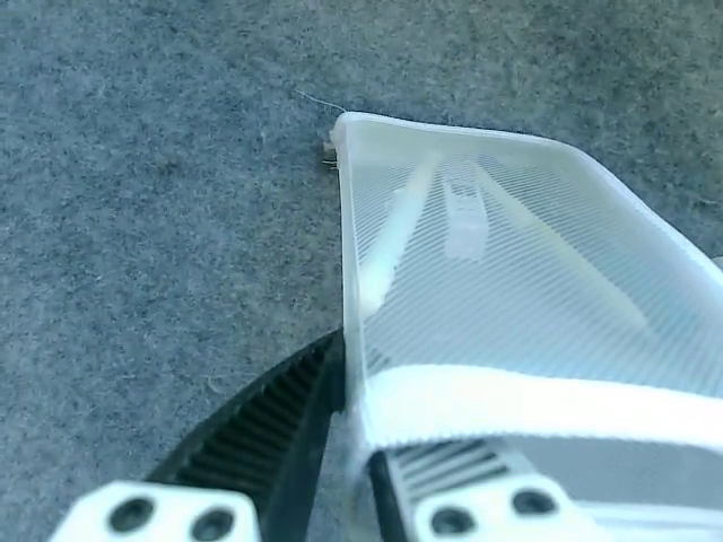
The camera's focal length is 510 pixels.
| the spot at pixel column 284, row 233 depth estimate (inches) | 10.8 |
| distance the spot at pixel column 664, row 58 to the spot at pixel column 284, row 233 (inches) | 9.3 |
| estimated depth of the spot at pixel column 324, row 297 (inches) | 10.6 |
| 3D distance between the spot at pixel column 77, row 140 and the spot at pixel column 192, row 128 (inches) | 2.5 |
| the spot at pixel column 324, row 297 to the spot at pixel column 578, row 148 dist (inches) | 6.3 |
| depth to the spot at pixel column 198, row 453 (inches) | 3.5 |
| distance camera to the spot at pixel column 77, row 140 (inches) | 11.0 |
